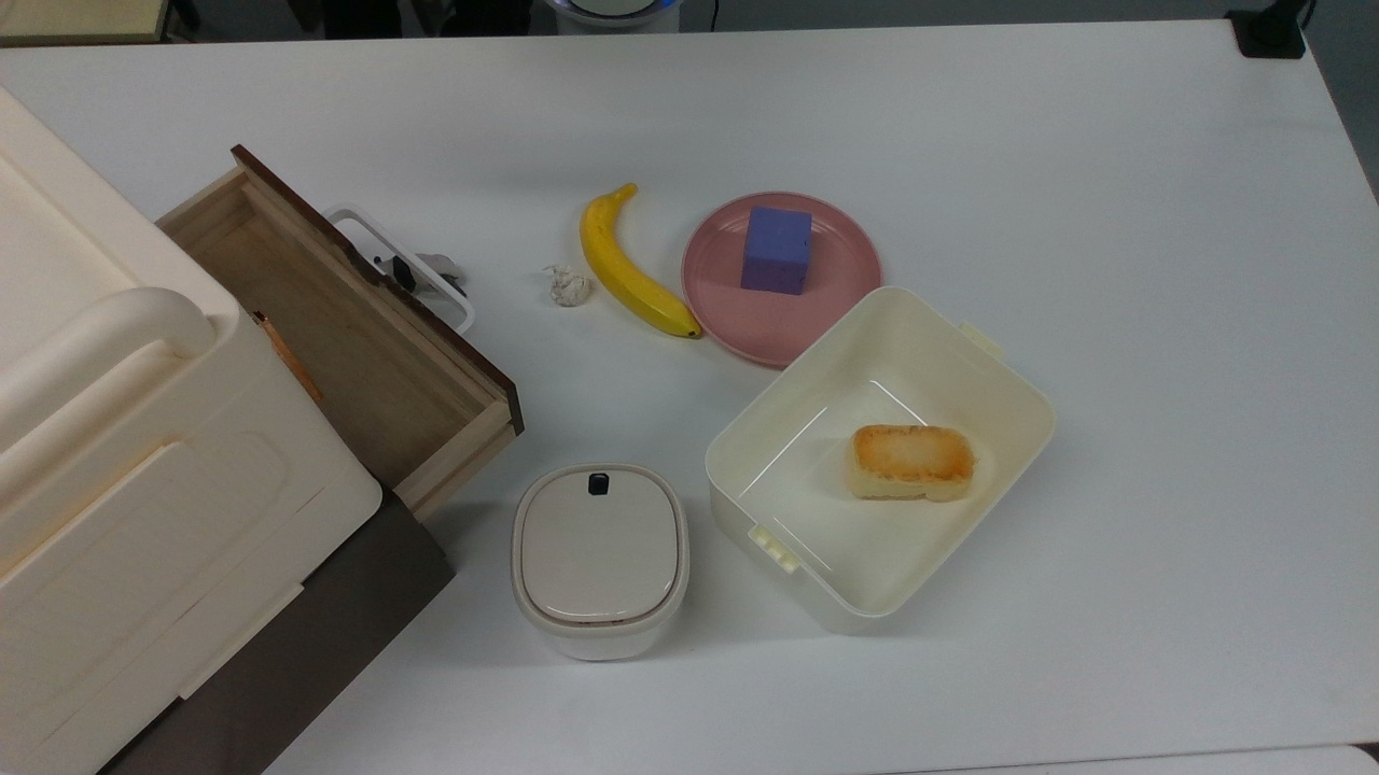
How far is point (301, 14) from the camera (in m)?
0.64
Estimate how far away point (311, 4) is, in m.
0.65
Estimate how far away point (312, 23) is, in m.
0.65
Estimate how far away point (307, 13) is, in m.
0.64
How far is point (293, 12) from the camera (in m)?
0.64
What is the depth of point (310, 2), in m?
0.65
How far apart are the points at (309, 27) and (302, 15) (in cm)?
1.0
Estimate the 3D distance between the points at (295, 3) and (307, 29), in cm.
2.0
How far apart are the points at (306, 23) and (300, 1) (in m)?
0.01
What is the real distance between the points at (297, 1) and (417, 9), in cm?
9.1
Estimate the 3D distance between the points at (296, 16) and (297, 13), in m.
0.004
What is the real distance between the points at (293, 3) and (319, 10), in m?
0.03
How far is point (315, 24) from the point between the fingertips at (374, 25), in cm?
4.3
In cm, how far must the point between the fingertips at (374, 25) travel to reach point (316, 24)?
4.3
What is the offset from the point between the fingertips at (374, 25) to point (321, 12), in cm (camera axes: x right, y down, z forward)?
-4.0, -1.3, 1.2
